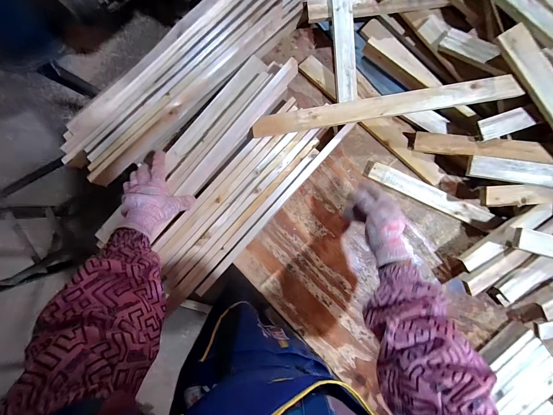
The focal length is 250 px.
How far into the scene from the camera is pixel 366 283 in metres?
0.570

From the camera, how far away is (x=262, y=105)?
0.500 meters

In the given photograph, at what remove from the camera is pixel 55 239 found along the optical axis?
116.6 centimetres

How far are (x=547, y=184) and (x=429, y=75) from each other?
0.318 meters

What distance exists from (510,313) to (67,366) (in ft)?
2.635

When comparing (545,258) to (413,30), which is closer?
(545,258)

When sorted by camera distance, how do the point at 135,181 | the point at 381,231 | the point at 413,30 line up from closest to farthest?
1. the point at 381,231
2. the point at 135,181
3. the point at 413,30

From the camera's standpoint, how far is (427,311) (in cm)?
33.5

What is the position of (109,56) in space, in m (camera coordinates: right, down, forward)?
(-0.818, -0.739, 1.245)

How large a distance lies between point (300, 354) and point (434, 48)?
67.6 centimetres

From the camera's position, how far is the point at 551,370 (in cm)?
52.9

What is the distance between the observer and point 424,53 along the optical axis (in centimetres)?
56.2

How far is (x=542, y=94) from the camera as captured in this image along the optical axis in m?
0.451

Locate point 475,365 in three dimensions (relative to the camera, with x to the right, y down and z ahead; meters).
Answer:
(0.248, 0.197, 0.314)

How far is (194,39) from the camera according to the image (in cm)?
50.7

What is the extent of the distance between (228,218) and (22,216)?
3.193 ft

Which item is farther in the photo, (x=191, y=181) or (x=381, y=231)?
(x=191, y=181)

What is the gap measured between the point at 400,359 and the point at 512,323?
41.1 cm

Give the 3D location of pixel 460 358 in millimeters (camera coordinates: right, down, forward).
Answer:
(223, 183, 307)

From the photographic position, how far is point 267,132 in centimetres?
53.0

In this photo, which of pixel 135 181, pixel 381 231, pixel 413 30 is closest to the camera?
pixel 381 231

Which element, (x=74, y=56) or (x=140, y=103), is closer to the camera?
(x=140, y=103)

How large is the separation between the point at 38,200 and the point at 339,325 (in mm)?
1232
